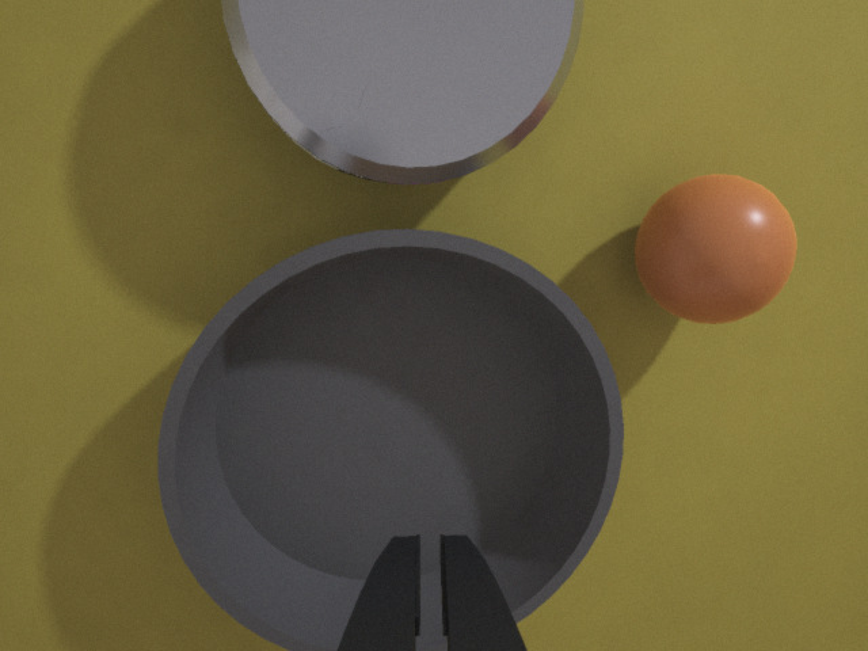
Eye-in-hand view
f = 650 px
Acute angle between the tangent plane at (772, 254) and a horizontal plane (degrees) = 10°
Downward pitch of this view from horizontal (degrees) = 74°
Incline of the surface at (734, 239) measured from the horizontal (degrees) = 23°
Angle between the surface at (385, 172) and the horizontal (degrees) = 45°
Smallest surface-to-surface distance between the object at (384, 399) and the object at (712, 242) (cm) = 2.2 cm
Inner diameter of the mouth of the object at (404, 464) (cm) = 11.9 cm
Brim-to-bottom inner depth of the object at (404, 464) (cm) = 2.7 cm
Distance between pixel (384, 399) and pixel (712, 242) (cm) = 10.3 cm
